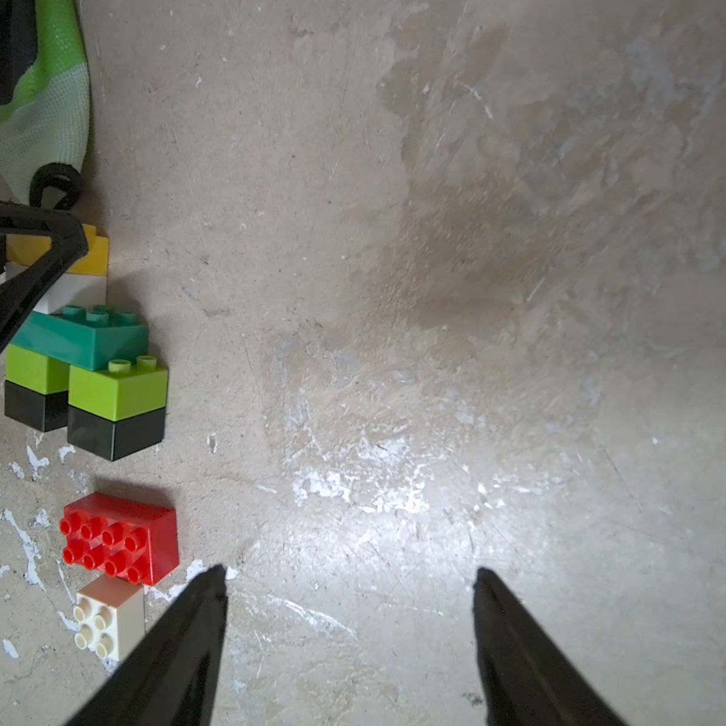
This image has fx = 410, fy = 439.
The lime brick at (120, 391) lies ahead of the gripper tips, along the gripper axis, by 4in.
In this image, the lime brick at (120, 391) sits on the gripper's left.
